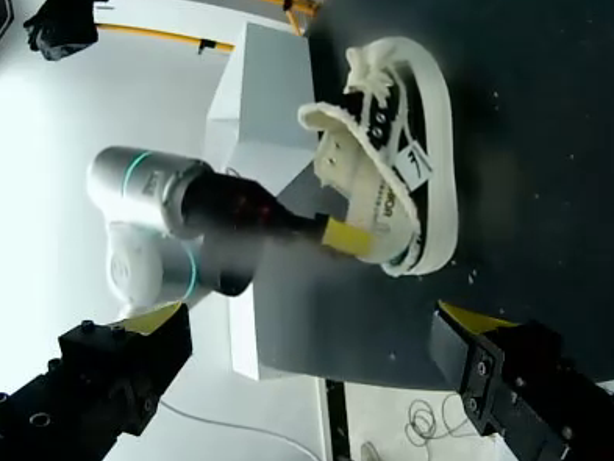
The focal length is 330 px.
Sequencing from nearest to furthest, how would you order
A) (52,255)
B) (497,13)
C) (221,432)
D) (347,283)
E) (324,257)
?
(497,13) < (347,283) < (324,257) < (52,255) < (221,432)

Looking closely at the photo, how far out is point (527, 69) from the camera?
0.205m

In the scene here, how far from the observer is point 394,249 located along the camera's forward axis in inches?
10.95

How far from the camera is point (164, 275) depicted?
388mm

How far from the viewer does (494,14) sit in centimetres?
22.5

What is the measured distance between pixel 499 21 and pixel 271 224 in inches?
11.51

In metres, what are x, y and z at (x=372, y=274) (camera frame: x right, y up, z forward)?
(0.080, -0.054, 0.397)

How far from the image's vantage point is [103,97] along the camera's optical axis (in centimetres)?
148.6

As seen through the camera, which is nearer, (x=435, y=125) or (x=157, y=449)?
(x=435, y=125)

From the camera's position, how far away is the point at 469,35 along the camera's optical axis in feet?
0.844

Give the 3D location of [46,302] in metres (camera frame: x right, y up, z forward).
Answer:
(-1.259, -0.390, 1.206)

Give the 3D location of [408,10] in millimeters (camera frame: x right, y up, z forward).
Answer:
(130, 277, 337)

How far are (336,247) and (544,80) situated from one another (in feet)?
0.742

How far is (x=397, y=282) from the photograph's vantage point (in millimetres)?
354

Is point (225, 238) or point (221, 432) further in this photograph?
point (221, 432)

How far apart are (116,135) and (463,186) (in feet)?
5.720

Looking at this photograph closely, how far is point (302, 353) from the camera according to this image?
0.561 meters

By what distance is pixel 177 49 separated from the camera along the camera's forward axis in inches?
67.39

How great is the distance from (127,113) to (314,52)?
141.3 centimetres

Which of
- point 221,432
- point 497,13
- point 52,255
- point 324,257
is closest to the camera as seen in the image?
point 497,13

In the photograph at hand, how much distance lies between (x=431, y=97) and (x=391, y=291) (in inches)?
8.40

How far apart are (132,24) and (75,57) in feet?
1.428
